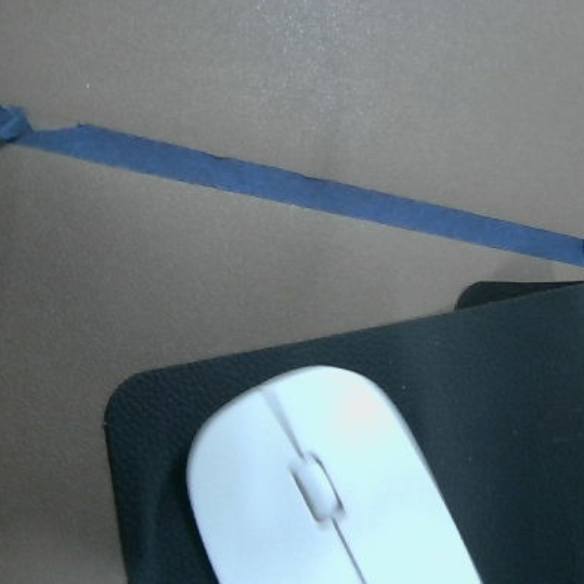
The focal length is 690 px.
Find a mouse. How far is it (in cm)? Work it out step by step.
Location: (314, 491)
Edge pixels: (186, 476), (431, 476)
Apparent size = 431 − 186 = 245 px
Real size ≈ 6.4 cm
Depth = focal length × real size ÷ apparent size = 690 × 6.4 ÷ 245 = 18.0 cm
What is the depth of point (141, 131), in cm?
18.8
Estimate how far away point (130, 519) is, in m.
0.168
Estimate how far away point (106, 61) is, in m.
0.188
